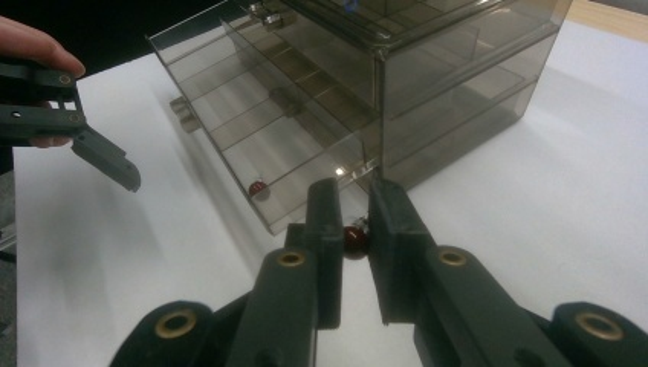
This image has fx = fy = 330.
(1) How long would a straight line from the small dark red bead located at (352, 237) to the pulled-out bottom drawer located at (252, 144) be? Report lengths in mm. Return JSON.
Solution: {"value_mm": 184}
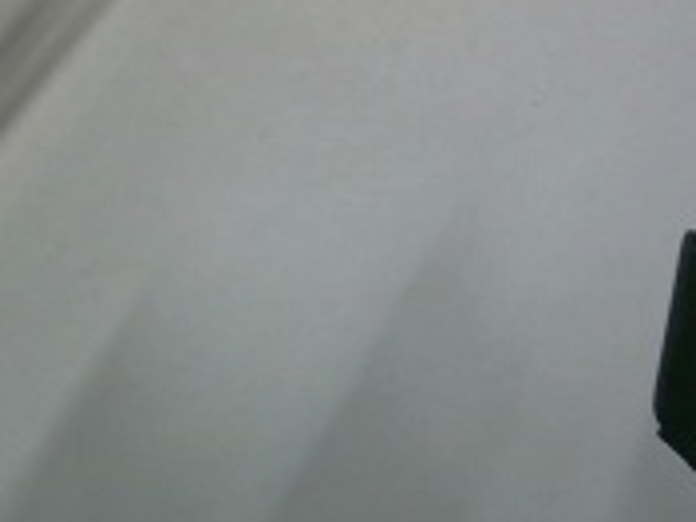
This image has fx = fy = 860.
(2) How long would a straight line from the surface at (136, 397) to the surface at (314, 338) be? Report lengths in mm. Return JSON.
Solution: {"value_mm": 29}
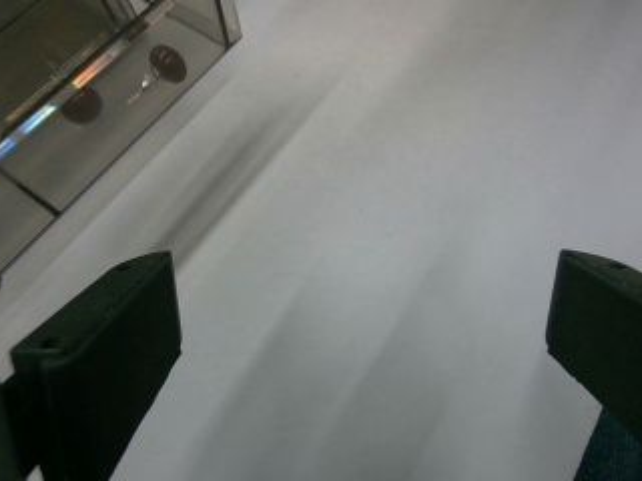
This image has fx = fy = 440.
(3) How long would a straight line from the surface at (33, 159) to the surface at (432, 197) be? Report lengths in mm. Return JSON.
Solution: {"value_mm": 117}
